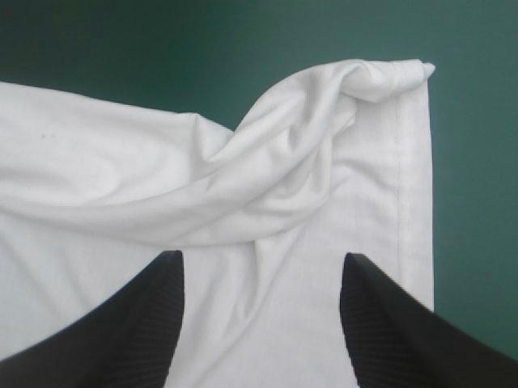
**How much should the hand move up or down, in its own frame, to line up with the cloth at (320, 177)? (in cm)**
down 2.6 cm

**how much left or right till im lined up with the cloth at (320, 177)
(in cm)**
right 4.2 cm

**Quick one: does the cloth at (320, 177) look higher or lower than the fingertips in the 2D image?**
higher

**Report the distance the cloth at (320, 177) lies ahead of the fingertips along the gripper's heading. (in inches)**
6.1 in

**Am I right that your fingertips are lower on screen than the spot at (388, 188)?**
yes

